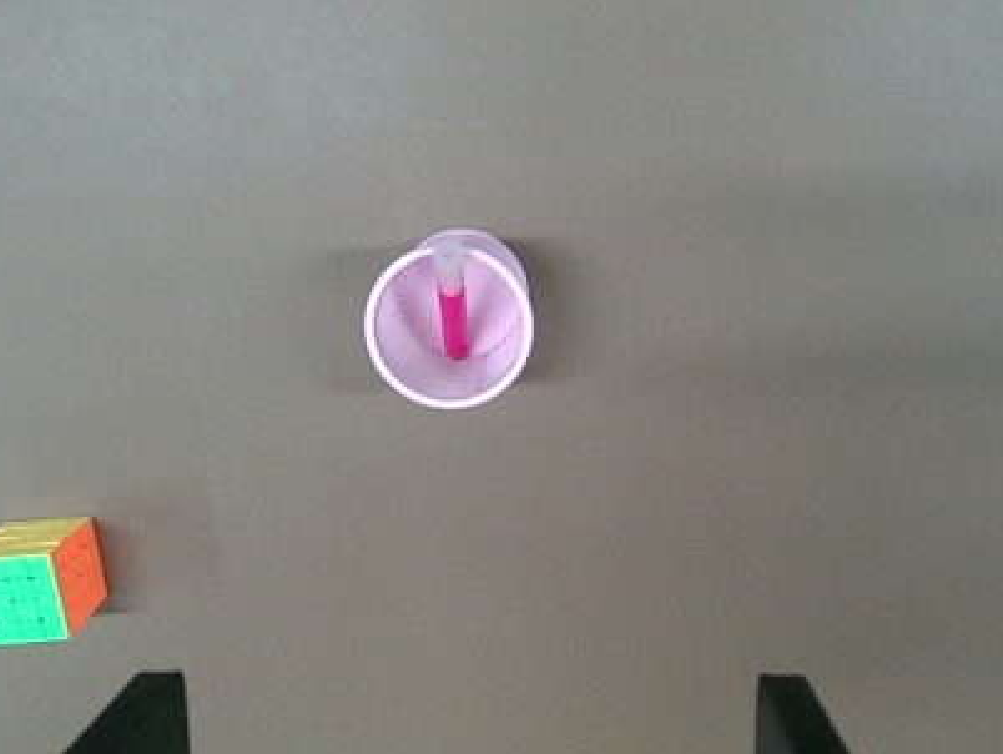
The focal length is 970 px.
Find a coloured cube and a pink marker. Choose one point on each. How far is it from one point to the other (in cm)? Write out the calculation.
Coloured cube: pixel (36, 580), depth ≈ 59.6 cm
Pink marker: pixel (445, 250), depth ≈ 49.4 cm
Offset across the image ≈ 32.6 cm
Depth offset = 59.6 − 49.4 = 10.2 cm
Total distance = √(offset across the image² + depth offset²) = √(32.6² + 10.2²) = 34.2 cm
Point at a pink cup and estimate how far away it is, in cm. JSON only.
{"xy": [412, 363], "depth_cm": 56.9}
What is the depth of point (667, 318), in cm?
61.3
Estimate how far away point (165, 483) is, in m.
0.642
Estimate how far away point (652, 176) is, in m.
0.591
